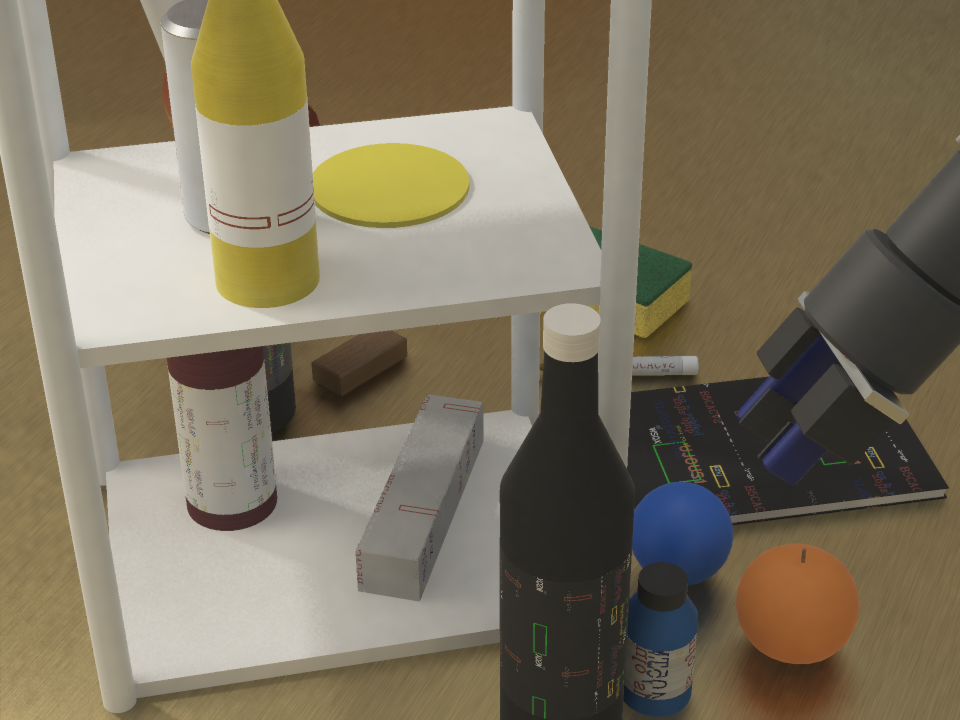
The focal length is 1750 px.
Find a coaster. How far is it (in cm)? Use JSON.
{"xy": [389, 185], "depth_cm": 109.1}
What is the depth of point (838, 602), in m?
1.09
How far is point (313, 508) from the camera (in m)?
1.24
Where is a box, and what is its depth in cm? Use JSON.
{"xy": [420, 498], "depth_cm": 119.2}
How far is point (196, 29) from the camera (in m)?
0.97
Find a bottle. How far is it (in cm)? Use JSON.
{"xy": [224, 437], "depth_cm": 117.5}
